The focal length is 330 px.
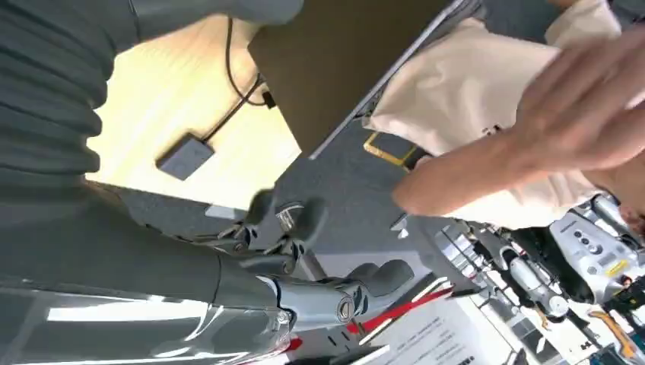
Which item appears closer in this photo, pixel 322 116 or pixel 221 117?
pixel 322 116

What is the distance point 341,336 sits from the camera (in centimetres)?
132.5

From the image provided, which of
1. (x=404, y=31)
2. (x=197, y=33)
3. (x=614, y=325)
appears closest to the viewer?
(x=404, y=31)

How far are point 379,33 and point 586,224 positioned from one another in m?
1.913

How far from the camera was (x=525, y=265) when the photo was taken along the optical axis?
5.405 ft

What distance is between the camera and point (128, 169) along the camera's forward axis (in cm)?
45.4

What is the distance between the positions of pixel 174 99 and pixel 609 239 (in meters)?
1.999

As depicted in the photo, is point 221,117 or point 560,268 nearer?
point 221,117

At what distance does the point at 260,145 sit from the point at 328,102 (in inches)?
13.17

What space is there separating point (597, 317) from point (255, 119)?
1.890m

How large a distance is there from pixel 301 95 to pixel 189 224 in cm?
167.5

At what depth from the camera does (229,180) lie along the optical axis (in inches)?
22.71

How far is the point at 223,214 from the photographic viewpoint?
185.3 centimetres

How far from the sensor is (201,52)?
1.287 feet

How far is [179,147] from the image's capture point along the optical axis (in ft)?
1.505

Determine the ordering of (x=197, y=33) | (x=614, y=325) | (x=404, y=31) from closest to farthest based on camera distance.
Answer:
(x=404, y=31) → (x=197, y=33) → (x=614, y=325)

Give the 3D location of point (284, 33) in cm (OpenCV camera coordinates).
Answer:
(-4.1, -15.8, 34.3)

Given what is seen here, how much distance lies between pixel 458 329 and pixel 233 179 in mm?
5922

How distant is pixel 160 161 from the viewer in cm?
46.4

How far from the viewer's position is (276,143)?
0.576m

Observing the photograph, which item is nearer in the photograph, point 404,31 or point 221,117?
point 404,31

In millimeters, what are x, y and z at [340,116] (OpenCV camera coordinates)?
(12, -47, 227)

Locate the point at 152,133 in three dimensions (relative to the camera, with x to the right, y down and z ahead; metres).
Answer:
(-0.226, -0.068, 0.434)
